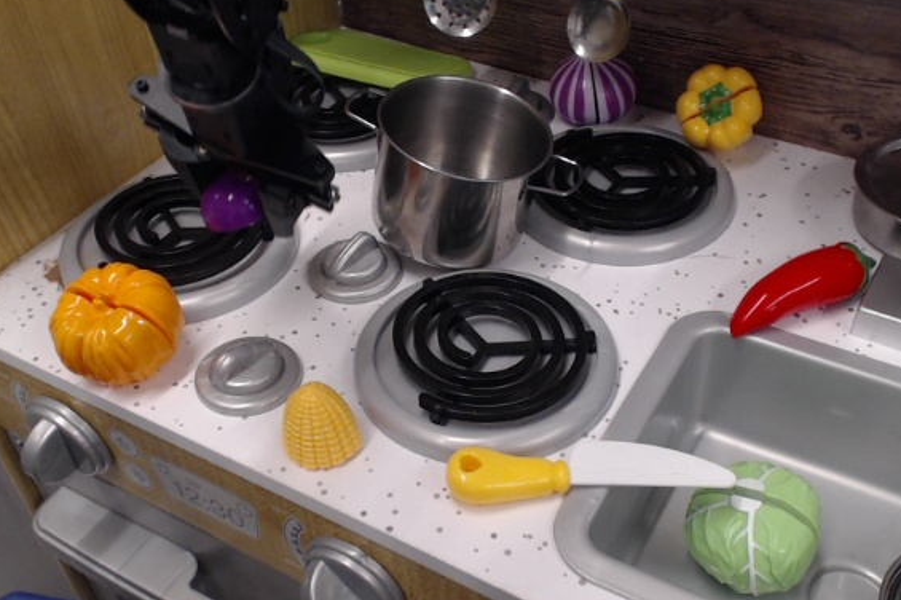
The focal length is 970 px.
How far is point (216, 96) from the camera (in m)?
0.385
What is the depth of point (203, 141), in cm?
42.9
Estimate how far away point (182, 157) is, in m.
0.451
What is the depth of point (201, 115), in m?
0.410
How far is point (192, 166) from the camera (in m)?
0.464
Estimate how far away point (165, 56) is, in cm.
37.6
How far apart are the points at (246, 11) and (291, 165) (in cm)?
8.0
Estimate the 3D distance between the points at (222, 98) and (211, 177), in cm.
10.9
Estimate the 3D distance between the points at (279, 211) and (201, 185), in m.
0.057
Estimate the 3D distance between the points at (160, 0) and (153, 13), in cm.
0.6
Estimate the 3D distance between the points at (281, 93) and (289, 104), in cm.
0.7
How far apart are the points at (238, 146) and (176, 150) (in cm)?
4.5
